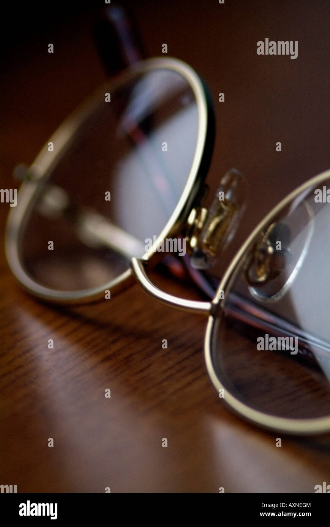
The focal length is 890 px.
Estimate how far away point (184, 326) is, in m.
0.13
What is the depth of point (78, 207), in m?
0.15
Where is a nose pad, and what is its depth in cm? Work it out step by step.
Pixel: (217, 220)
Edges: (193, 267), (240, 173)
Size in pixels = √((240 - 193)² + (267 - 173)²) = 105 px
Actual size ≈ 1.4 cm
Depth = focal length · actual size / size in pixels = 890 · 1.4 / 105 = 11.9 cm
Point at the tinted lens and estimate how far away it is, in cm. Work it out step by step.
Pixel: (113, 184)
Edges: (47, 286), (181, 76)
Size in pixels = √((181 - 47)² + (286 - 76)²) = 249 px
Actual size ≈ 4.1 cm
Depth = focal length · actual size / size in pixels = 890 · 4.1 / 249 = 14.7 cm
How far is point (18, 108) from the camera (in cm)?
18.7
